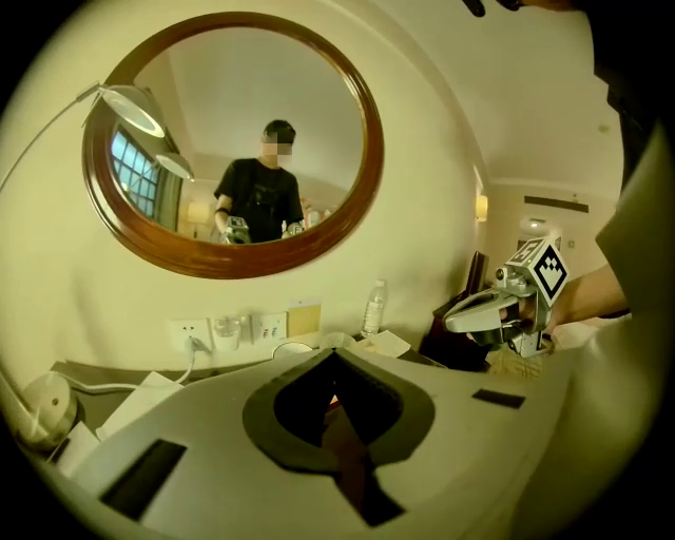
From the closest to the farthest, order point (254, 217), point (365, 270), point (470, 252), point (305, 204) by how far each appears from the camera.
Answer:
point (254, 217) < point (305, 204) < point (365, 270) < point (470, 252)

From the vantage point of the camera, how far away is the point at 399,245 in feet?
2.056

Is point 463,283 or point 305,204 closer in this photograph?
point 305,204

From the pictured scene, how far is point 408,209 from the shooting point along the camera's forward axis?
24.57 inches

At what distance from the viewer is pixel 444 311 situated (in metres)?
1.085

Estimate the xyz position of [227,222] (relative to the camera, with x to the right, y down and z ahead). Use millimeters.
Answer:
(-212, -92, 280)

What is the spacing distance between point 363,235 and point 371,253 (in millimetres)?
76

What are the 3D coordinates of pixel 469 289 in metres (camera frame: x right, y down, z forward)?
(1.101, 0.177, 1.048)

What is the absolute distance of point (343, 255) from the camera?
18.66 inches

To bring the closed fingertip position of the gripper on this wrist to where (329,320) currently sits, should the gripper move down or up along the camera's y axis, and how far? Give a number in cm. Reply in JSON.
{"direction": "down", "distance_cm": 11.4}

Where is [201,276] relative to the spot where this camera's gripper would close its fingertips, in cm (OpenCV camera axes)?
(-26.1, -3.5, 14.8)

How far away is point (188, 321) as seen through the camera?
10.48 inches

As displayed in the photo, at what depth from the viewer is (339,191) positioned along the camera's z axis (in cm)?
41.2

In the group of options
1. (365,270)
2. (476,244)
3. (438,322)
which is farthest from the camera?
(476,244)

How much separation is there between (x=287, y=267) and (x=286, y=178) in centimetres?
20.5

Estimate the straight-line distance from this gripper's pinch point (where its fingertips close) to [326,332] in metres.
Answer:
0.420

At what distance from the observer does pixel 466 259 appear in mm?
1496

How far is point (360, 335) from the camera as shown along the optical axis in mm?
575

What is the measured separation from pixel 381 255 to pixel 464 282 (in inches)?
71.14

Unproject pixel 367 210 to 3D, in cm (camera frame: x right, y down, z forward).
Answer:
(11.2, -18.7, 49.6)

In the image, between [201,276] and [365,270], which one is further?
[365,270]

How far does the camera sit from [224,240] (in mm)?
281

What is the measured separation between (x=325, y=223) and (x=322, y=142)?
0.218 m

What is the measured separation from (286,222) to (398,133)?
0.600 metres

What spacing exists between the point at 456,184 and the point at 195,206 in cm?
150.8

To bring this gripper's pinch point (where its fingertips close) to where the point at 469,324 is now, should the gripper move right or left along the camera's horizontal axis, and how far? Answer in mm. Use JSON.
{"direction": "right", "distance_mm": 172}

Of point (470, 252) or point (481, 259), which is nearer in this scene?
point (481, 259)
